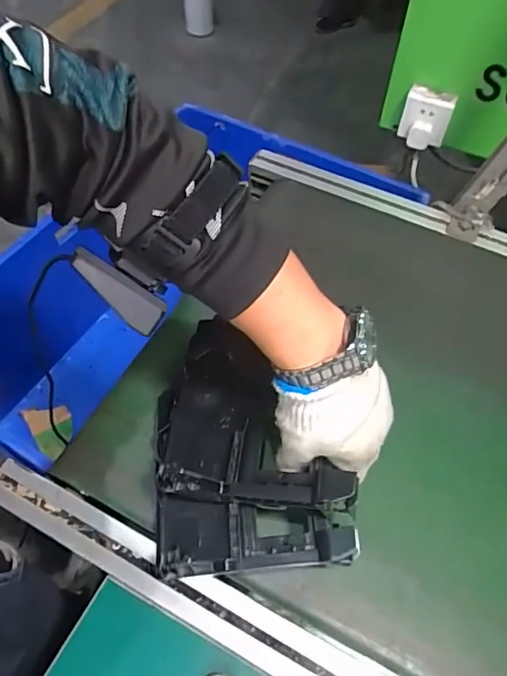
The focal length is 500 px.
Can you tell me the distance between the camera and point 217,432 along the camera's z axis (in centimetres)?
44.8

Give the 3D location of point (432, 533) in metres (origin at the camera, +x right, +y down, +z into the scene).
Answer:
(0.172, 0.188, 0.485)

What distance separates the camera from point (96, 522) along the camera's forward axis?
471 mm

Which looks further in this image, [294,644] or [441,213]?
[441,213]

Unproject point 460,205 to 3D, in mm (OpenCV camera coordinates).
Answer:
(282, -181, 685)

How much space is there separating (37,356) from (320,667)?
0.921 m

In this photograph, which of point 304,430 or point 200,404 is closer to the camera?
point 304,430

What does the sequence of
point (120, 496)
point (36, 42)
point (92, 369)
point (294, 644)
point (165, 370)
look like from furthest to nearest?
point (92, 369)
point (165, 370)
point (120, 496)
point (294, 644)
point (36, 42)

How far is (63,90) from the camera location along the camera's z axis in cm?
24.2

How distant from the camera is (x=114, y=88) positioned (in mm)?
266

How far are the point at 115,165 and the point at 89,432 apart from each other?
13.67 inches

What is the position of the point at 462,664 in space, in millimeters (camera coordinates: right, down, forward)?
(173, 270, 416)

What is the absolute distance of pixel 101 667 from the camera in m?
0.448

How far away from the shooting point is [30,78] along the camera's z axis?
228 mm

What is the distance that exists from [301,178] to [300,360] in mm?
495

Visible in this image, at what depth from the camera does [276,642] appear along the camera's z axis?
0.423 metres

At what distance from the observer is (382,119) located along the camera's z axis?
102.5 cm

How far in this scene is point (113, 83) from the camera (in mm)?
270

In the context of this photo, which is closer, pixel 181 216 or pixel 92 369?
pixel 181 216

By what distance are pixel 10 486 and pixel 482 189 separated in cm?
65.0

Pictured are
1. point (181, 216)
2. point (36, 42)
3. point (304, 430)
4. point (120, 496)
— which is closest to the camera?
point (36, 42)

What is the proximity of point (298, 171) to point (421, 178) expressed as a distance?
41.9cm

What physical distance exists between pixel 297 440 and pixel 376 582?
0.588 feet
